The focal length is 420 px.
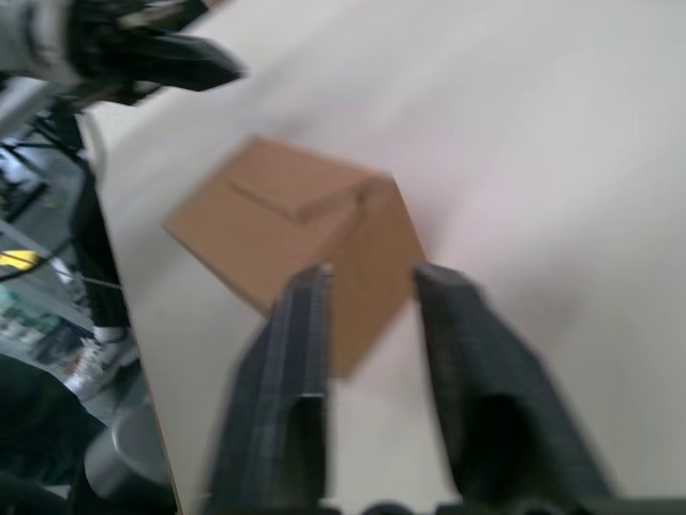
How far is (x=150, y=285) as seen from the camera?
0.313 m

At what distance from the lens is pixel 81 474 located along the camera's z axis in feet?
1.142

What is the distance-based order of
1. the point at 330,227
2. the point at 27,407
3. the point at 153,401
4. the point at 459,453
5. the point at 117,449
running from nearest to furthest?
the point at 459,453
the point at 330,227
the point at 153,401
the point at 117,449
the point at 27,407

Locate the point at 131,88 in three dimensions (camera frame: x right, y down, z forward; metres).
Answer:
(-0.144, -0.113, 0.281)

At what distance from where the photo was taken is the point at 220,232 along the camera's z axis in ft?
0.599

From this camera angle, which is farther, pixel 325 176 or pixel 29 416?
pixel 29 416

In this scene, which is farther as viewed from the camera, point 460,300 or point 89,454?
point 89,454

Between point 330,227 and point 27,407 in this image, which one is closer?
point 330,227

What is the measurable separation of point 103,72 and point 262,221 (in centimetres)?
19.1

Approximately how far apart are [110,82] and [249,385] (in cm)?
28.8

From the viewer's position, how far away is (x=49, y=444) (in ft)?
2.642

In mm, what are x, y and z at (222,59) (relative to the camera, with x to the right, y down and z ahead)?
(-72, -115, 246)

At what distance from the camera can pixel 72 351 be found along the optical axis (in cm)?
132.6

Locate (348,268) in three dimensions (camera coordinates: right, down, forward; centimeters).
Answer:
(0.2, 0.5, 15.3)

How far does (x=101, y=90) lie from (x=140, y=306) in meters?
0.151

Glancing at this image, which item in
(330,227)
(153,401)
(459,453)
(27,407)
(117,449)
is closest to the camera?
(459,453)

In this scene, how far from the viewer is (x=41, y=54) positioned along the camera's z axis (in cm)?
26.5

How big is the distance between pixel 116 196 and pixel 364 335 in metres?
0.345

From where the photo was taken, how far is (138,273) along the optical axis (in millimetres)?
327

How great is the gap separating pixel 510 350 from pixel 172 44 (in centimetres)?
26.0

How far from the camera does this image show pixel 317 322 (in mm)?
73

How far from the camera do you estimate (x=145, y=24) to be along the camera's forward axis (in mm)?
262
